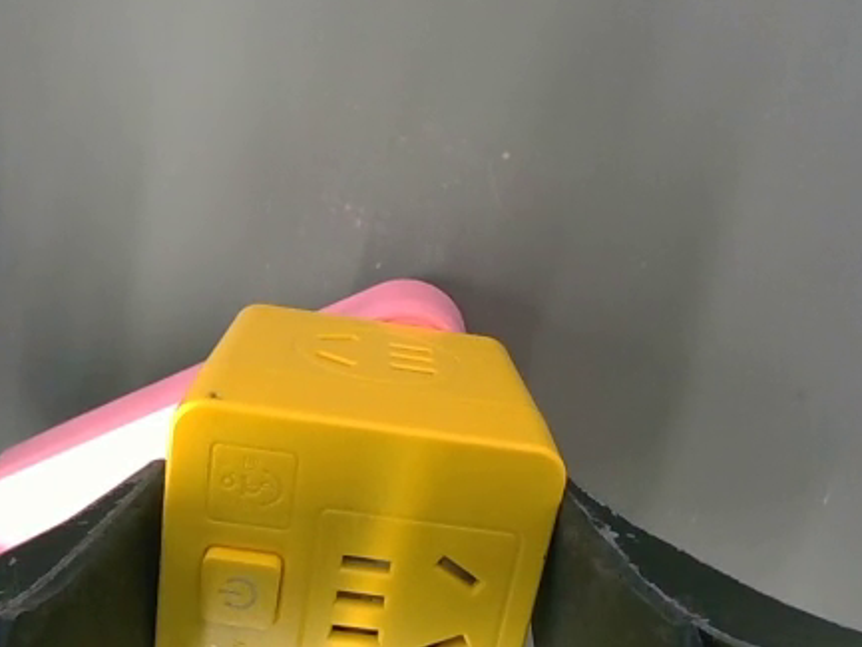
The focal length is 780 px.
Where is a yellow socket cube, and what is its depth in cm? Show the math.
Pixel: (363, 524)
Opposite edges: (166, 507), (545, 558)
Size in the image = √((545 − 166)² + (558 − 507)²) = 382 px
Physical size ≈ 5.7 cm
Depth = focal length × physical size / size in the image = 780 × 5.7 / 382 = 11.6 cm
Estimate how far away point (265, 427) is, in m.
0.111
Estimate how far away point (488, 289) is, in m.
0.193
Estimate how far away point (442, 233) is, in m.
0.195
